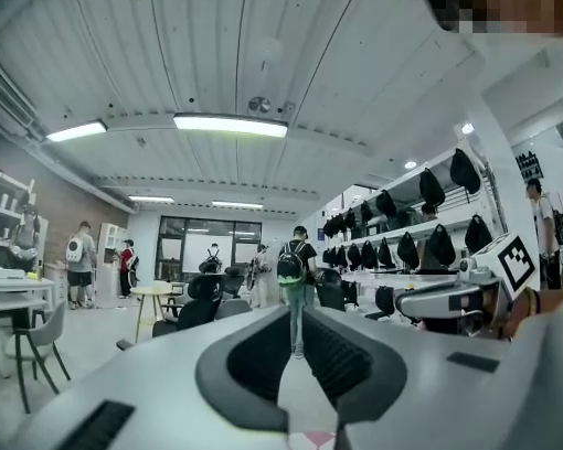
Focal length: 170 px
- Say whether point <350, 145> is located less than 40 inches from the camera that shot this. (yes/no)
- No.
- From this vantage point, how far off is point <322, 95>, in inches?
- 59 inches from the camera.
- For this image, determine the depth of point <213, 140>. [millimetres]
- Roughly 2273 millimetres.
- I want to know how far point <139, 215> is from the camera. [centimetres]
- I'd estimate 413 centimetres.
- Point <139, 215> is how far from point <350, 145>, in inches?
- Looks like 220 inches.
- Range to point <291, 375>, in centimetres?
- Maybe 137 centimetres.
